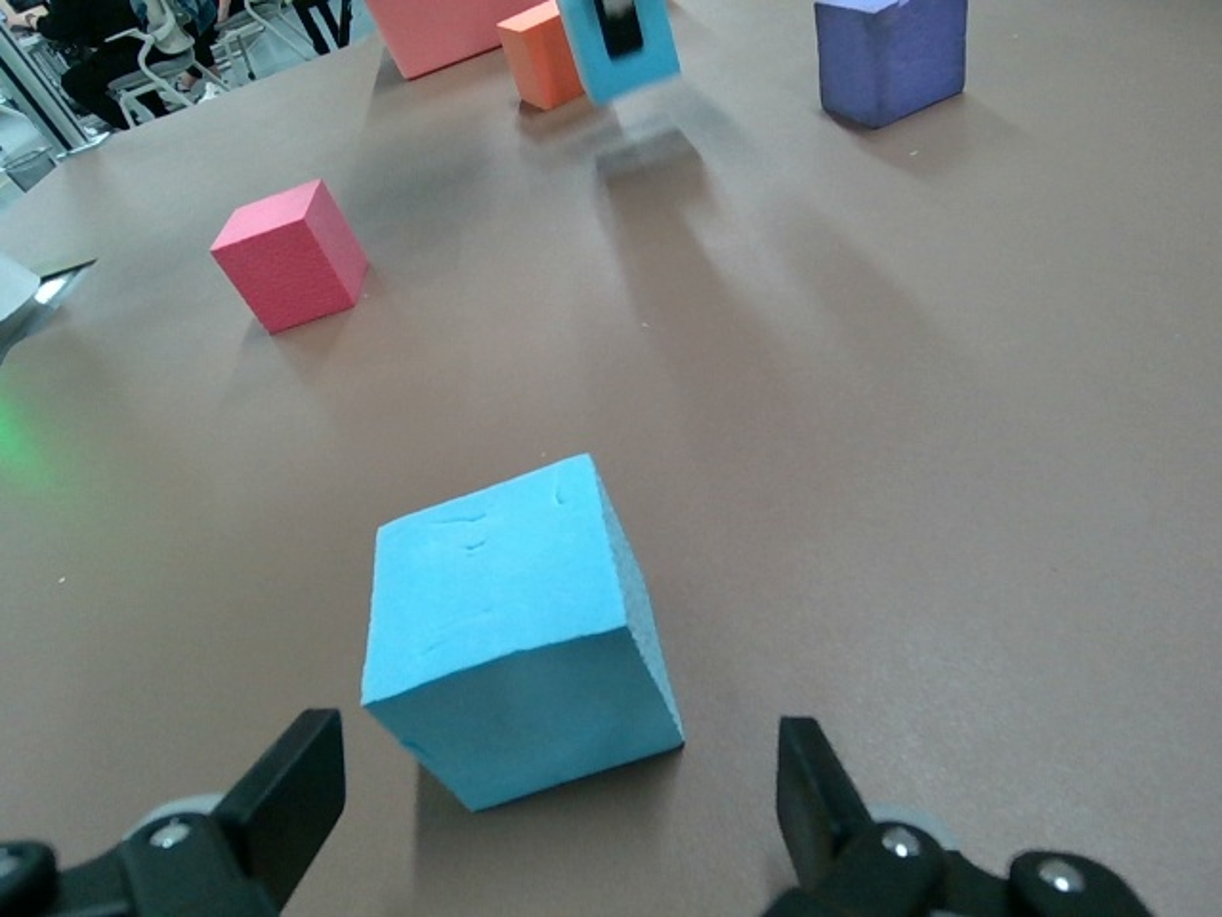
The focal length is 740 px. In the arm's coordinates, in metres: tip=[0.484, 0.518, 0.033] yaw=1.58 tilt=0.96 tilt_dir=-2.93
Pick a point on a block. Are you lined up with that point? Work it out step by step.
Block: at (516, 667)
Going straight down, the gripper lands at: (620, 804)
Offset right in the picture ≈ -0.009 m
Offset up in the picture ≈ 0.010 m
Picture right, in the arm's axes = (cos(yaw), sin(yaw)) = (cos(1.58), sin(1.58)) = (-0.009, 1.000)
Picture up, in the arm's axes = (-sin(yaw), cos(yaw)) = (-1.000, -0.009)
Move = offset right * picture right + offset up * picture up = -0.009 * (-0.009, 1.000) + 0.010 * (-1.000, -0.009) = (-0.010, -0.009) m
Goal = tip + move = (0.484, 0.518) + (-0.010, -0.009) = (0.474, 0.509) m
Distance to move = sqrt((-0.010)^2 + (-0.009)^2) = 0.013 m
Lined up (within 0.02 m)? 0.013 < 0.02, so yes
